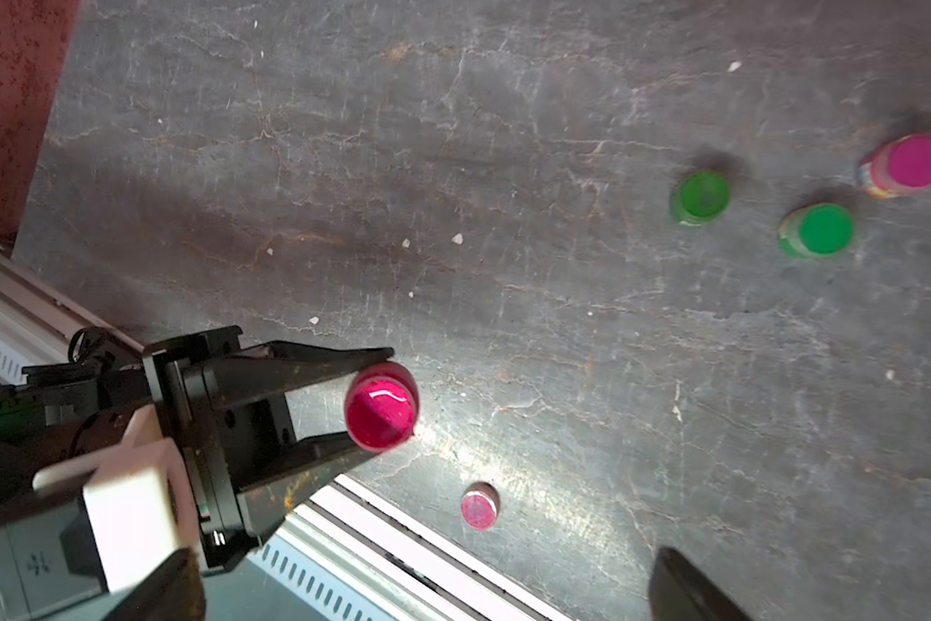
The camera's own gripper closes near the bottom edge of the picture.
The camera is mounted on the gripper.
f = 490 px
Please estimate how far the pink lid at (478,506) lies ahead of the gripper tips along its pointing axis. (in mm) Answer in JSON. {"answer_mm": 242}
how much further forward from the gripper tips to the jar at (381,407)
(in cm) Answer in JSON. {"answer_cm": 10.2}
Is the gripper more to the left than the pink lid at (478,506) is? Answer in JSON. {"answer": true}
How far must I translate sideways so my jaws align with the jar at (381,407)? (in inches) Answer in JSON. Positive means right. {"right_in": -0.8}
